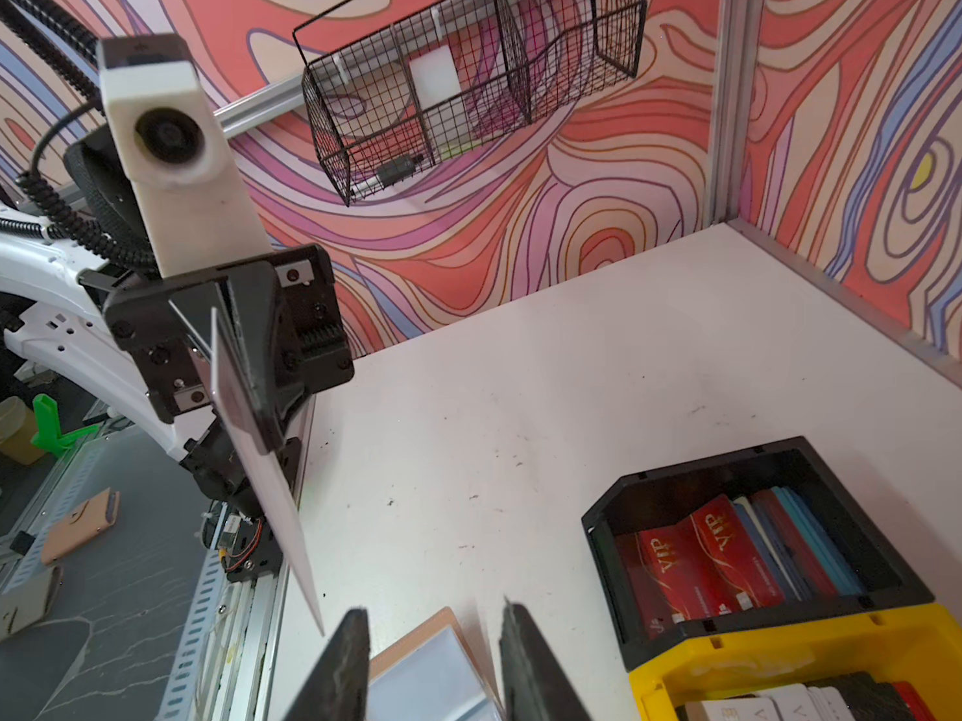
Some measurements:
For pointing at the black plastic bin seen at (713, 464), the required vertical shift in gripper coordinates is down.
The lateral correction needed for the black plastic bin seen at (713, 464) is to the right.
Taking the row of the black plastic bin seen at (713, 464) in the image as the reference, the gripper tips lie below it.
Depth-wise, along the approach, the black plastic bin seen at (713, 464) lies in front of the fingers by 234 mm.
